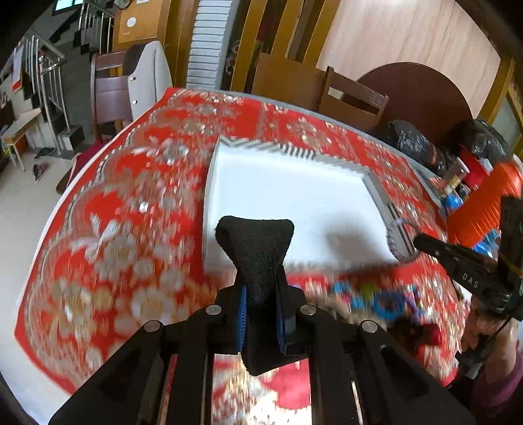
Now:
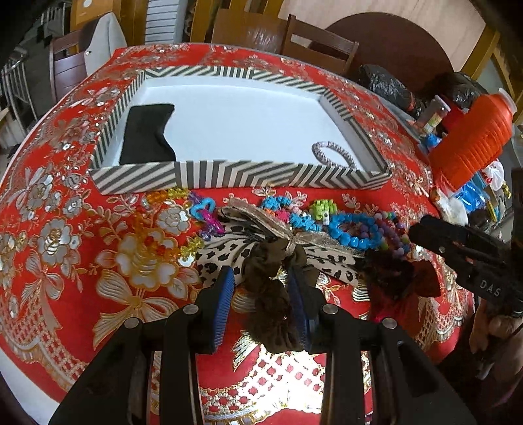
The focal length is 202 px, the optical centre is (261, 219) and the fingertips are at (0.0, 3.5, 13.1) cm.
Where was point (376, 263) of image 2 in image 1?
[399, 326]
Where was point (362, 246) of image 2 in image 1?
[392, 317]
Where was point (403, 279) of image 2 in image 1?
[416, 335]
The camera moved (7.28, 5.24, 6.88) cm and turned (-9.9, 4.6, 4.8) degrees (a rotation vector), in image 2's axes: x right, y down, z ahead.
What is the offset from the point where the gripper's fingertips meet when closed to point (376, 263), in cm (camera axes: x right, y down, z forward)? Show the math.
In image 1: (399, 326)
Lens distortion: too large to triangulate
Estimated depth ≈ 17.0 cm
Right of the camera ≈ 11.1 cm
Down from the camera ≈ 4.2 cm
From the fingertips = (right, down, depth) - fingertips = (11.1, 4.2, 17.0) - (0.0, 3.5, 13.1) = (11.1, 0.7, 3.9) cm
Between the fingers? no
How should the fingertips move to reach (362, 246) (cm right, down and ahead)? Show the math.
In image 1: (392, 317)
Lens distortion: too large to triangulate
Estimated depth ≈ 16.2 cm
Right of the camera ≈ 8.9 cm
Down from the camera ≈ 2.4 cm
From the fingertips = (right, down, depth) - fingertips = (8.9, 2.4, 16.2) - (0.0, 3.5, 13.1) = (8.9, -1.1, 3.1) cm
Between the fingers? no
